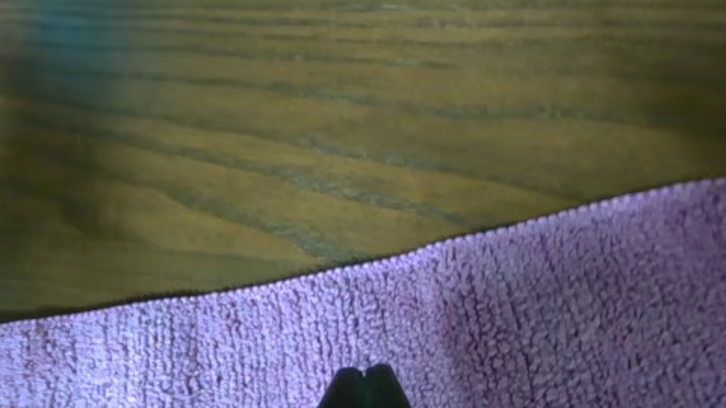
Of the spot at pixel <242, 383> and the spot at pixel <212, 153>, which has the smaller depth?
Answer:
spot at pixel <242, 383>
How do the spot at pixel <93, 156> and the spot at pixel <578, 256> compare, which is closer to the camera?
Answer:
spot at pixel <578, 256>
Distance between the spot at pixel <121, 126> and the spot at pixel <93, 156> please
Report lengths in cm.
Answer:
1.5
What distance separates the spot at pixel <684, 74> from the spot at pixel <27, 381>? Report lengths in cm.
Answer:
22.4
How much further from the camera does the spot at pixel <121, 126> appear to be than the spot at pixel <684, 74>? Report lengths in cm.
Answer:
4.0
How much distance separates the camera from the spot at pixel <27, 381>? Report lengths in cm.
Answer:
15.8
